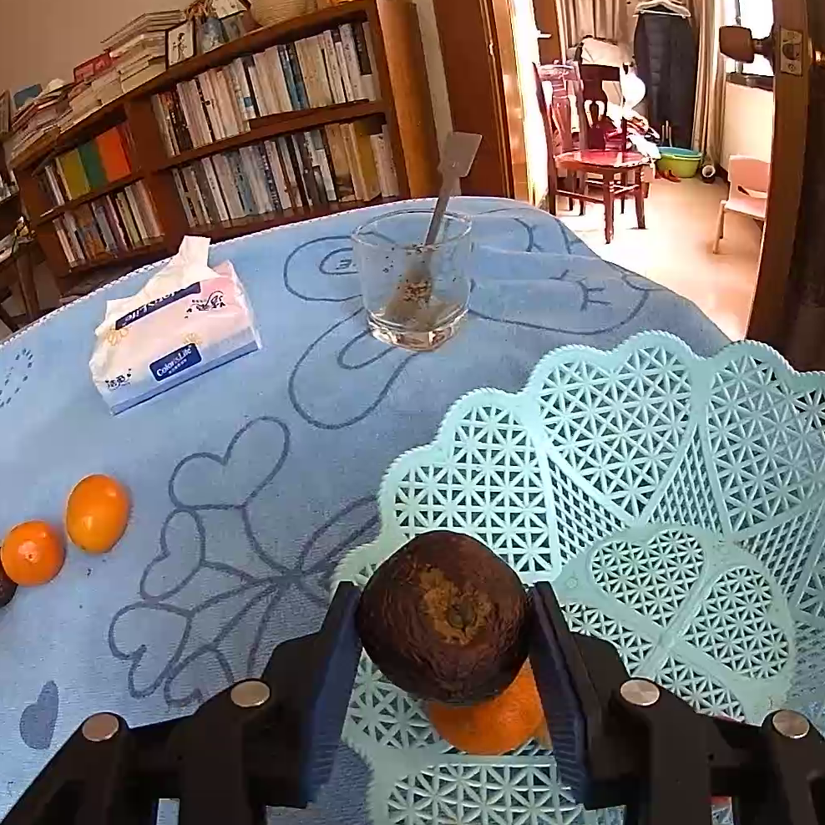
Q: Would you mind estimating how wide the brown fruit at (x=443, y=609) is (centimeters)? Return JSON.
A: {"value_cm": 4.0}
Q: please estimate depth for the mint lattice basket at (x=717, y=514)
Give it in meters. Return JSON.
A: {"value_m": 0.190}
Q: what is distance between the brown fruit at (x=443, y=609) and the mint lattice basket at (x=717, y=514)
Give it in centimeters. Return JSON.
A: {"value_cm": 14.2}
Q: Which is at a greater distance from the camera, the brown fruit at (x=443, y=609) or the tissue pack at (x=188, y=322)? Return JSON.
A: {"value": "tissue pack"}
